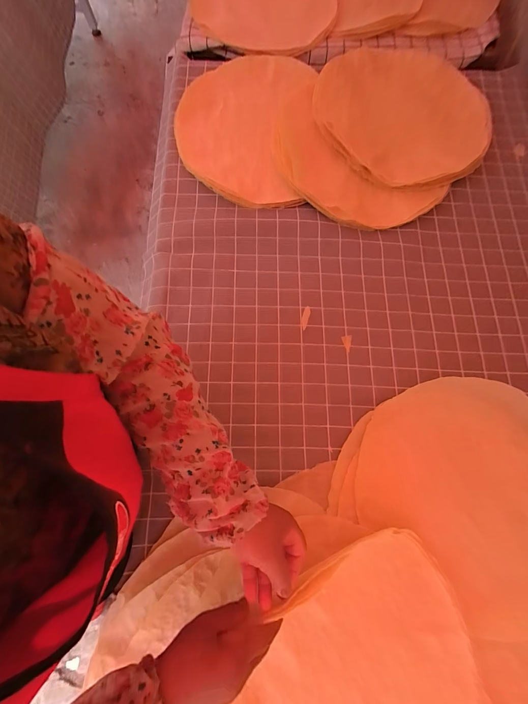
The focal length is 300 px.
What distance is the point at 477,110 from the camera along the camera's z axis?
2.073ft

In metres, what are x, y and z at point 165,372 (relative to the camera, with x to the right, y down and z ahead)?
(-0.098, 0.020, 0.294)

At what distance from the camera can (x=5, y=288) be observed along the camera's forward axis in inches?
6.74

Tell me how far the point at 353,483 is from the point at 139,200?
160.4 centimetres

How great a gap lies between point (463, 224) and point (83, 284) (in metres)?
0.677

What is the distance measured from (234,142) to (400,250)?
1.278ft

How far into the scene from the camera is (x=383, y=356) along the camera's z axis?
51.7 cm

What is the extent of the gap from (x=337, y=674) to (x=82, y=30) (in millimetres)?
2670

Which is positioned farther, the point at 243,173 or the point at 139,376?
the point at 243,173

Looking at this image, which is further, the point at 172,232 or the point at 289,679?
the point at 172,232

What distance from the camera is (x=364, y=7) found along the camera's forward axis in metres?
0.712

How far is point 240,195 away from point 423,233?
1.190 ft

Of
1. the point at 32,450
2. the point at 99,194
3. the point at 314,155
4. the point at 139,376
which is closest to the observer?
the point at 32,450

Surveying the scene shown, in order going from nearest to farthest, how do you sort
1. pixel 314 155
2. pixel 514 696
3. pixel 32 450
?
pixel 32 450 < pixel 514 696 < pixel 314 155

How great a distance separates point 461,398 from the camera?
47.8 cm

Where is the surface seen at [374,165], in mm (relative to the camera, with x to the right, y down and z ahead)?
(215, -363, 576)

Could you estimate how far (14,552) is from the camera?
0.158m

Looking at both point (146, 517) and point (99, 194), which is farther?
point (99, 194)

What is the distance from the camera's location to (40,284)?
0.627ft

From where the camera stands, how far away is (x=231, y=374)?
50.1cm

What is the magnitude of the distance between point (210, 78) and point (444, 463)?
861 millimetres

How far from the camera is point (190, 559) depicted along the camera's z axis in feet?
1.369

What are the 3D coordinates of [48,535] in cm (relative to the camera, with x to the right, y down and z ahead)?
(-12.9, 11.0, 17.7)
